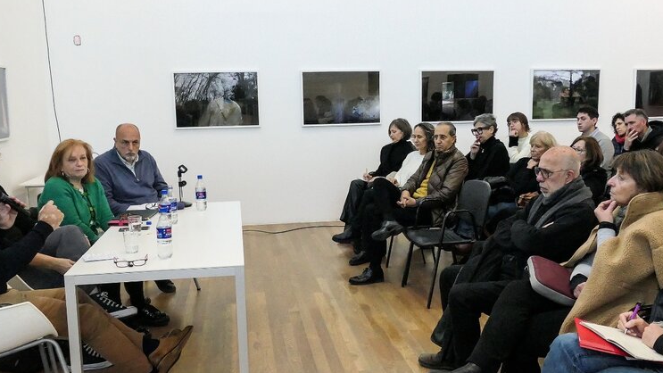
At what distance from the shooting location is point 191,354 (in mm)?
3661

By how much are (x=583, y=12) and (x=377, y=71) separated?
2.78 m

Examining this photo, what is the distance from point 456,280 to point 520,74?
4.98 metres

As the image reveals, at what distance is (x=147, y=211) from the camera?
14.6 ft

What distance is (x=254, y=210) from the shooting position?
748 centimetres

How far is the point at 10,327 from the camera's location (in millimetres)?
2466

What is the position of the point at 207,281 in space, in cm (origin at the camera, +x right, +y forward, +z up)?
(-106, 516, -81)

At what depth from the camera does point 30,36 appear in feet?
21.1

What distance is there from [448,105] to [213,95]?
9.47 feet

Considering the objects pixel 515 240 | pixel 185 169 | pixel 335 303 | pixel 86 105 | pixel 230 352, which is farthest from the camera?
pixel 86 105

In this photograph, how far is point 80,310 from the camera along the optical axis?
9.30 feet

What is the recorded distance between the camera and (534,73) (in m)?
7.74

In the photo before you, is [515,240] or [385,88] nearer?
[515,240]

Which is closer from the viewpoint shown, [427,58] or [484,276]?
[484,276]

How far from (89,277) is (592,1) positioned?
285 inches

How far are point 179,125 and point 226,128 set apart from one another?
54cm

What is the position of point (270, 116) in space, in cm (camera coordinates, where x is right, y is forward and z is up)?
(-73, 734, 84)

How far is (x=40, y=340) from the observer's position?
2587 millimetres

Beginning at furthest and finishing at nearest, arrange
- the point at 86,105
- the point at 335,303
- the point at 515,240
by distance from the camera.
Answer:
the point at 86,105, the point at 335,303, the point at 515,240

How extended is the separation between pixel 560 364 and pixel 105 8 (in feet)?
20.9

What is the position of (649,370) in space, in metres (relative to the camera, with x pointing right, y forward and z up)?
(1.05, 2.00, -0.61)

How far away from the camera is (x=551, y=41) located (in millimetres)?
7750

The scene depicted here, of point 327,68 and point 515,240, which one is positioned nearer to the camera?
point 515,240
